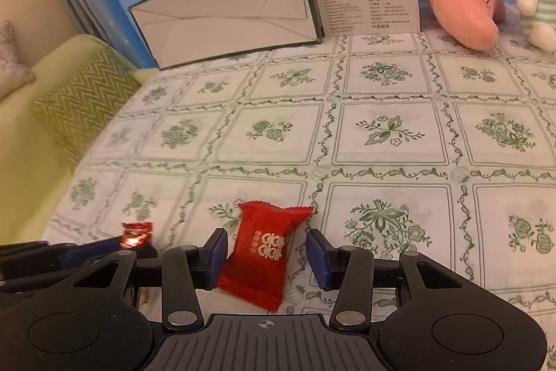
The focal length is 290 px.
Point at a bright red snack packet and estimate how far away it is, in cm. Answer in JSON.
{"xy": [255, 271], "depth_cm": 15.3}
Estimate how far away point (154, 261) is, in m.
0.089
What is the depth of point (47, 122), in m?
0.836
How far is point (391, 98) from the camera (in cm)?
23.3
